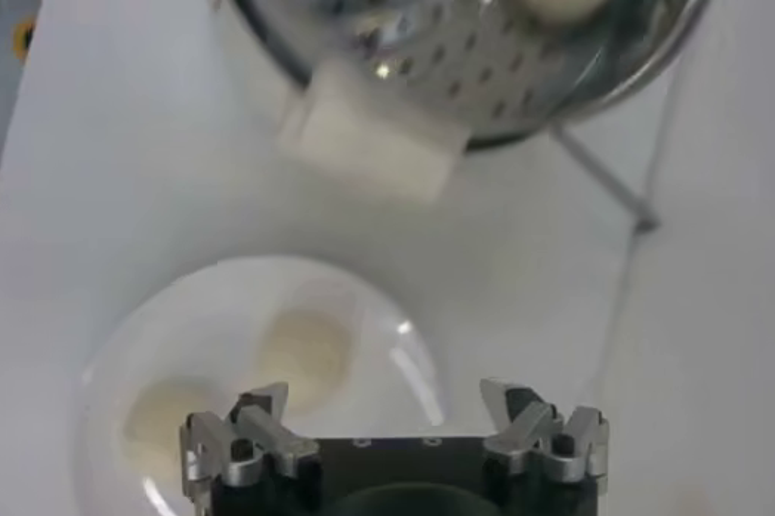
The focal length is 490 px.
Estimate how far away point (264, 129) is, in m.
0.410
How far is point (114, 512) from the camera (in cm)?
39.3
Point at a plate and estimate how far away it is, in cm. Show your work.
Position in the image: (122, 370)
Edge pixels: (75, 458), (411, 318)
Size in the image = √((411 − 75)² + (458 − 318)²) = 364 px
Actual size ≈ 29.9 cm
Depth = focal length × actual size / size in the image = 490 × 29.9 / 364 = 40.2 cm
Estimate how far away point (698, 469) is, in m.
0.427
